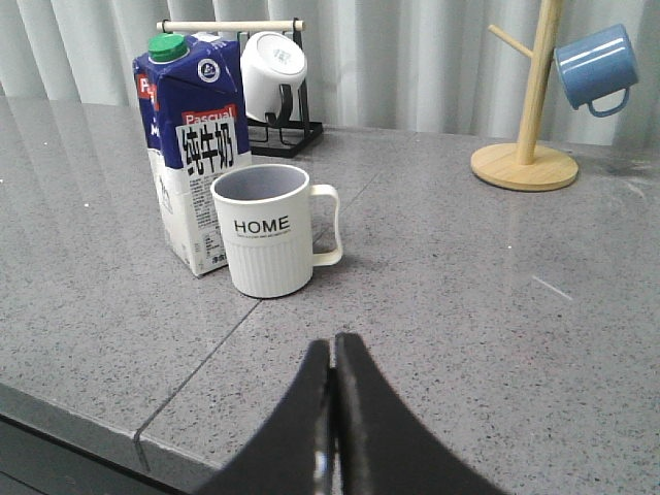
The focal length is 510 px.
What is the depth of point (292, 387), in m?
0.091
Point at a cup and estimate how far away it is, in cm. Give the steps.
Position in the image: (283, 267)
Edges: (268, 164), (296, 290)
Apparent size = √((296 − 268)² + (290 − 164)²) = 129 px
Real size ≈ 11.5 cm
Depth = focal length × real size ÷ apparent size = 510 × 11.5 ÷ 129 = 45.5 cm
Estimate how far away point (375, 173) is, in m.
0.676
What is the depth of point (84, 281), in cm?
48.9
